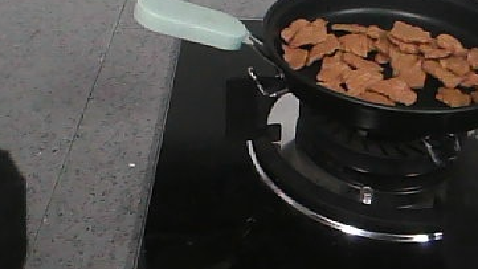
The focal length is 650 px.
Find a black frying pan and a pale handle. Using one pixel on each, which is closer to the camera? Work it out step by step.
Black frying pan: at (354, 0), depth ~ 47.0 cm
Pale handle: at (166, 15), depth ~ 35.2 cm
Compare the depths: 35.2 < 47.0
Closer to the camera: pale handle
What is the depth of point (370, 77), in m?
0.393
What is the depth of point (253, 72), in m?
0.395
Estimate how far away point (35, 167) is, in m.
0.419
